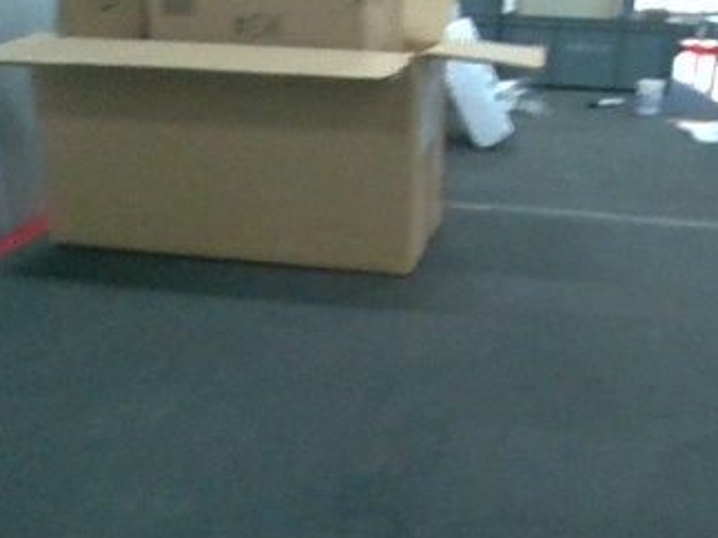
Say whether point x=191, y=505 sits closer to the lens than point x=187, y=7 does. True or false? true
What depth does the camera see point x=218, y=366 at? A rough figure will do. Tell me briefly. Around 81 centimeters.
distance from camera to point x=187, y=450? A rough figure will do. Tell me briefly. Roughly 66 centimeters from the viewpoint.
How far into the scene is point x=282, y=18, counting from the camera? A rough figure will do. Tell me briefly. Somewhere near 103 centimeters.
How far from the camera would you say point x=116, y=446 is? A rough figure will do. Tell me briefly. Approximately 67 centimeters.
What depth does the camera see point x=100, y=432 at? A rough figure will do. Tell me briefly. The depth is 69 centimeters.
